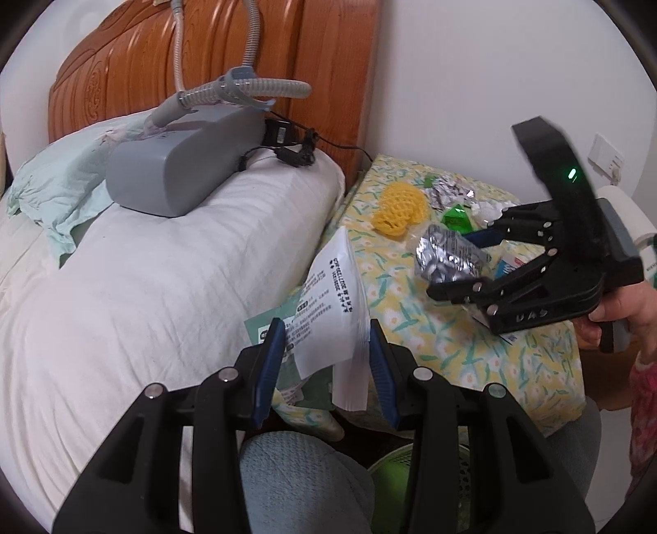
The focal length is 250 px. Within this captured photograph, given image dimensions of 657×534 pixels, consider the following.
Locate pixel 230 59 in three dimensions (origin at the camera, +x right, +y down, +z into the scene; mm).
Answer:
(-178, -399, 337)

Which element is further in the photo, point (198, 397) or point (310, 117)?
point (310, 117)

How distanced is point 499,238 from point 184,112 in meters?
0.338

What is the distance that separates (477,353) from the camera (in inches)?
8.20

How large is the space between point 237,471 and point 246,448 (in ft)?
0.627

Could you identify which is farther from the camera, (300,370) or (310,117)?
(310,117)

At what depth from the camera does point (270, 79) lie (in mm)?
206

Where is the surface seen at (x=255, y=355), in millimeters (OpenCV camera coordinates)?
(-25, 33, 88)

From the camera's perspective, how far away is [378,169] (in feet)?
1.549

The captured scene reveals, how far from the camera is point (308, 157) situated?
1.135ft

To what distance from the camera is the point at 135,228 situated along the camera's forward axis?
22.7 cm

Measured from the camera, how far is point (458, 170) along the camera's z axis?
0.536m

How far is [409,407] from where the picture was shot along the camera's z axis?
0.064m

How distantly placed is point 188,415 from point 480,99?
0.686 m

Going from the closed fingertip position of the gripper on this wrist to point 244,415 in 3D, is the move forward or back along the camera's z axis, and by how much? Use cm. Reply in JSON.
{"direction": "back", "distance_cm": 6.9}

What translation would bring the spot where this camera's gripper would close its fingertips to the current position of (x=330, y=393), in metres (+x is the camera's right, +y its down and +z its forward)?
(0.004, 0.037, 0.002)

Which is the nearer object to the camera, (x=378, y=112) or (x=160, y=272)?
(x=160, y=272)

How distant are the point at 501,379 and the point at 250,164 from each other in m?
0.420

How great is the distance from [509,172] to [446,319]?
0.520m

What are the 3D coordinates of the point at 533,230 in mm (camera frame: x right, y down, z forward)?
(172, -30, 153)

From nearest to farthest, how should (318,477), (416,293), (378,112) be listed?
(318,477), (416,293), (378,112)

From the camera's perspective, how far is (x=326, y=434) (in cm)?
26.6

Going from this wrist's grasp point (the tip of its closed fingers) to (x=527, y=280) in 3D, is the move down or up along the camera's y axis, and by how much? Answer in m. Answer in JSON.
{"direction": "up", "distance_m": 0.026}

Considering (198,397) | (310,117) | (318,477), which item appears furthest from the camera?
(310,117)

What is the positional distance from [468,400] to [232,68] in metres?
0.319

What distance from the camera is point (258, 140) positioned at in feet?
1.248

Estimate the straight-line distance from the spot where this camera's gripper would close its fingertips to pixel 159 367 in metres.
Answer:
0.121
